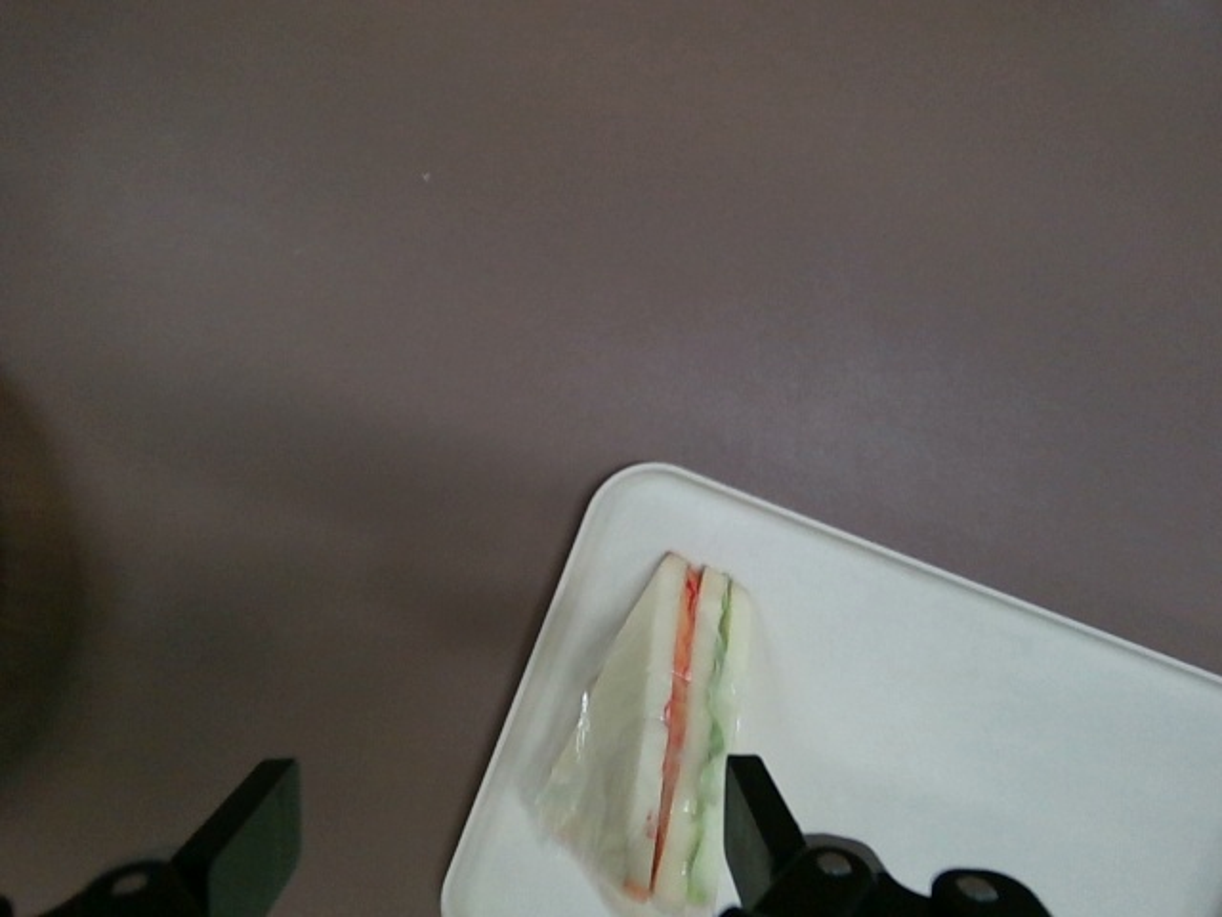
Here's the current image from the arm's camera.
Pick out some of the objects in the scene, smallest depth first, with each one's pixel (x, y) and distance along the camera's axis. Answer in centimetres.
1. wrapped sandwich: [636, 789], 28.5 cm
2. brown round object: [41, 579], 36.4 cm
3. white tray: [936, 721], 37.1 cm

